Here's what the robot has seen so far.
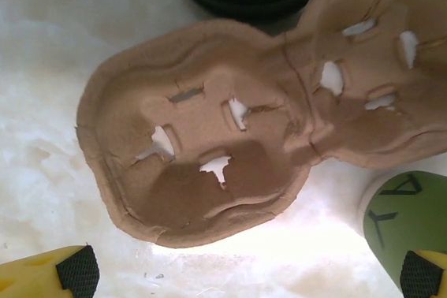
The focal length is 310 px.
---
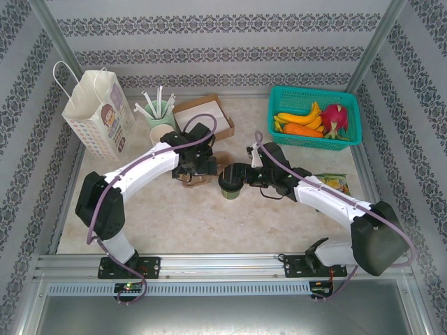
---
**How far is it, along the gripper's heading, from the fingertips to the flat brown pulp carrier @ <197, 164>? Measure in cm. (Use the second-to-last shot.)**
About 10.1 cm

